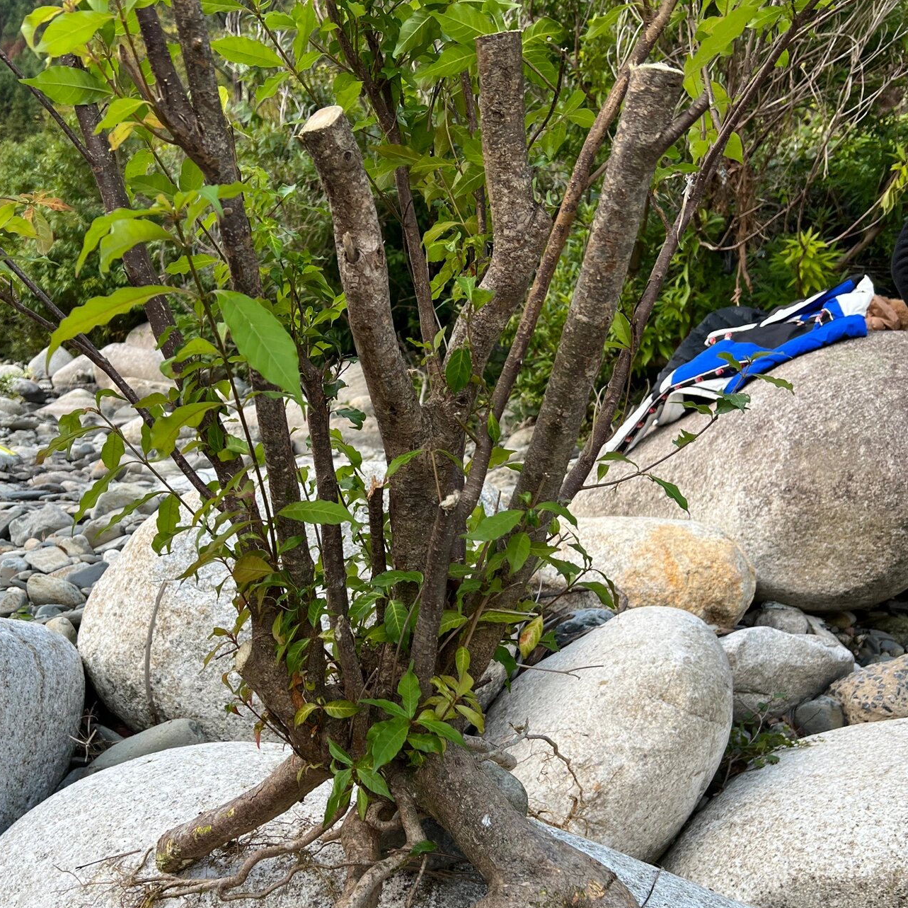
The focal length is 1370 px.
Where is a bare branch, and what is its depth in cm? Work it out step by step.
Location: (601, 276)
Endpoints: (536, 496), (658, 64)
Apparent span = sqrt((658 - 536)^2 + (496 - 64)^2) = 449 px
Physical span ≈ 30.8 cm
Depth = focal length * physical span / apparent span = 1370 * 30.8 / 449 = 94.0 cm
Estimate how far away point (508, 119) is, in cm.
89.4
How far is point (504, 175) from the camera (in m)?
0.913
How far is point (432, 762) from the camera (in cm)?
112.0
